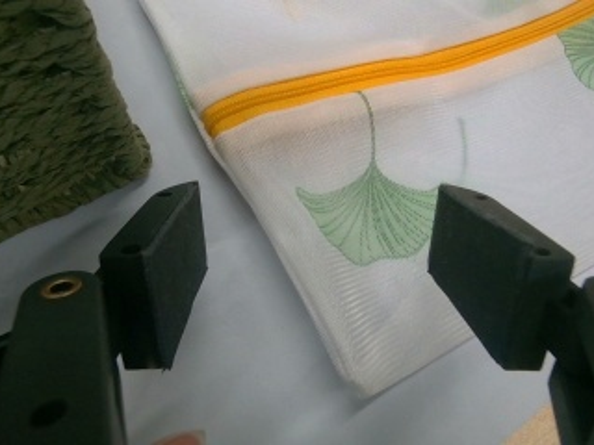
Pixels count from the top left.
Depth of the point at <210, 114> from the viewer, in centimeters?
13.6 cm
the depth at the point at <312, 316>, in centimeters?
11.8 cm
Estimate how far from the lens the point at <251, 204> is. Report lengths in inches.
5.0 in
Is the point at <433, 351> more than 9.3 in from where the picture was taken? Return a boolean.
false
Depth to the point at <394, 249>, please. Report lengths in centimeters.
11.3 cm
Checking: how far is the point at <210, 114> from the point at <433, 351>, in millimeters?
103 mm
